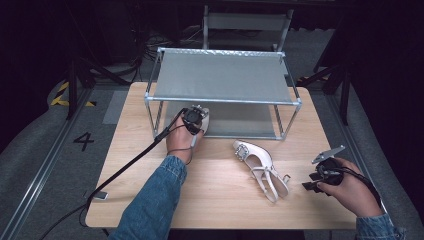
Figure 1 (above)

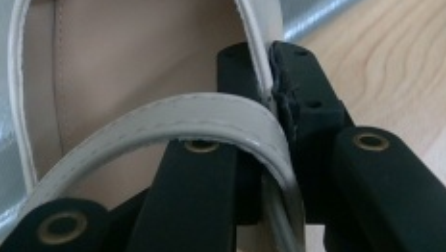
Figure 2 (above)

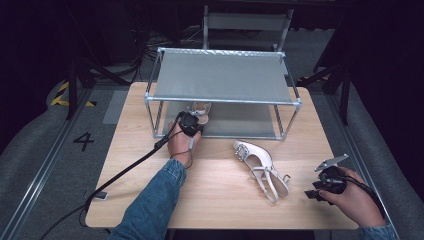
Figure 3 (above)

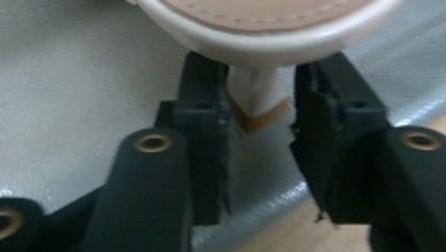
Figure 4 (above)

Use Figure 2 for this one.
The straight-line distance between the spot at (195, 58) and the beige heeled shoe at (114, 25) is 32 millimeters.
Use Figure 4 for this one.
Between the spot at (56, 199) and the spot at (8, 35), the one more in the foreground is the spot at (56, 199).
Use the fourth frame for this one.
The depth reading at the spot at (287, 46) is 75 millimeters.
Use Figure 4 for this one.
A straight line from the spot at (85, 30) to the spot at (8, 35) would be 27 millimeters long.
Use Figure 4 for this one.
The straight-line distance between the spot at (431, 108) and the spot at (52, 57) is 127 millimeters.
